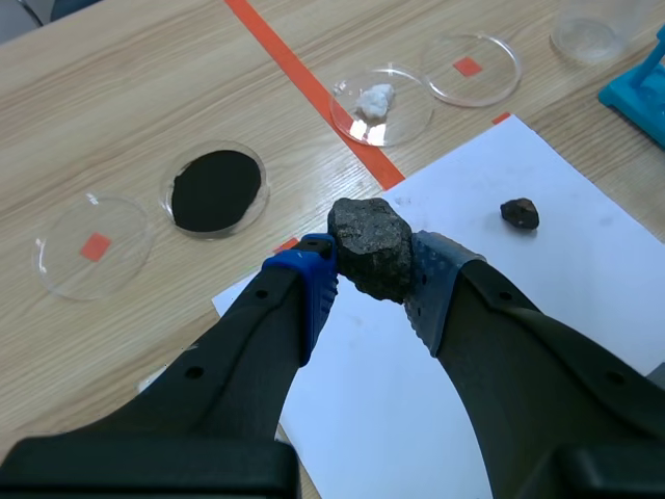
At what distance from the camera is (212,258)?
30.8 centimetres

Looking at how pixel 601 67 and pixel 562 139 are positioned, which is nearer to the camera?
pixel 562 139

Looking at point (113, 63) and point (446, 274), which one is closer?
point (446, 274)

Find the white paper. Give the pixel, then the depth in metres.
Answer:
[390, 405], 0.258 metres

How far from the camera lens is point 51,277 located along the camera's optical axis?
0.309 m

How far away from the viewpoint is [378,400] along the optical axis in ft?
0.852

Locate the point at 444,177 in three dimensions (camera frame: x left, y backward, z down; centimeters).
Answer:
(-8.6, -32.7, -6.4)

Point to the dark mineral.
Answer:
(371, 246)

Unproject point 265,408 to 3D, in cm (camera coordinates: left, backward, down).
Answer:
(1.7, -9.8, 3.6)

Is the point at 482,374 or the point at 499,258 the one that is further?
the point at 499,258

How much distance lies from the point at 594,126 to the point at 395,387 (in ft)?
0.906

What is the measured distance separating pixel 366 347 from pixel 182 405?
0.699ft

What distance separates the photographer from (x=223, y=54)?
1.314 ft

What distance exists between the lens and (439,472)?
24.1 cm

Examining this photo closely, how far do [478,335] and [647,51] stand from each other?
0.424 m

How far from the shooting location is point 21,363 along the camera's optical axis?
0.283m

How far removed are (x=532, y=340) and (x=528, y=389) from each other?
0.035 feet

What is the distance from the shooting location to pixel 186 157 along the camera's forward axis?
346mm

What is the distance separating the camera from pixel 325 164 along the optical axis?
339 millimetres
